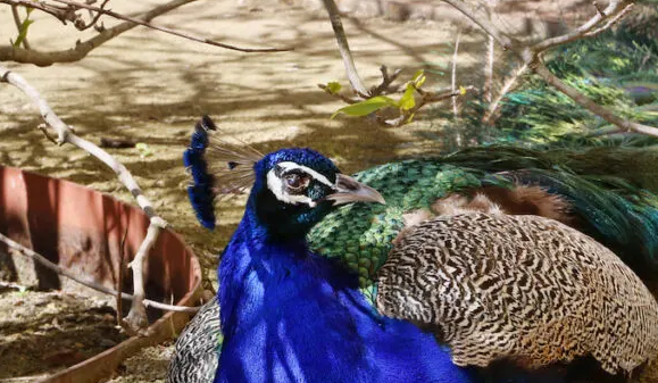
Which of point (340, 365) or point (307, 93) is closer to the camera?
point (340, 365)

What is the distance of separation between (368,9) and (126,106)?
6.68 feet

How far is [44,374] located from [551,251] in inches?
60.8

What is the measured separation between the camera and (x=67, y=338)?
385 cm

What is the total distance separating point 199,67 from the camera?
6.38m

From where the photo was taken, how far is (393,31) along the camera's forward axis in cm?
690

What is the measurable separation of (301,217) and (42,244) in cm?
193

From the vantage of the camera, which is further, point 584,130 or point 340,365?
point 584,130

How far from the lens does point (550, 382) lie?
8.73 ft

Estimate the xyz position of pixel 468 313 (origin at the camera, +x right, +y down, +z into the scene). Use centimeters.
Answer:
(29, 26, 264)

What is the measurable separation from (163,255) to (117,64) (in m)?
2.71

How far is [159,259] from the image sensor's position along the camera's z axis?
3.94 meters

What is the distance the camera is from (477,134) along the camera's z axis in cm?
438

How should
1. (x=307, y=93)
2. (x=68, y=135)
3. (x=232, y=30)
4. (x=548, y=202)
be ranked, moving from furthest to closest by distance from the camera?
(x=232, y=30), (x=307, y=93), (x=548, y=202), (x=68, y=135)

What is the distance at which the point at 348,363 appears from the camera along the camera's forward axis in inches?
99.7

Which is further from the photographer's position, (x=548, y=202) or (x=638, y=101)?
(x=638, y=101)

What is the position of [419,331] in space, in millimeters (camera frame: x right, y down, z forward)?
(188, 289, 2604)

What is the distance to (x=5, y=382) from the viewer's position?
3560 mm

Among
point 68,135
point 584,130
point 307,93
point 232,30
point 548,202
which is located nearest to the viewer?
point 68,135

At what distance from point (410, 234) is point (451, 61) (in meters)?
2.34

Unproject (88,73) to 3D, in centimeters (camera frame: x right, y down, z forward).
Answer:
(-118, -58, 625)

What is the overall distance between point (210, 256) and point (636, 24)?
7.05 feet

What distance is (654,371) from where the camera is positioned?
3287 mm
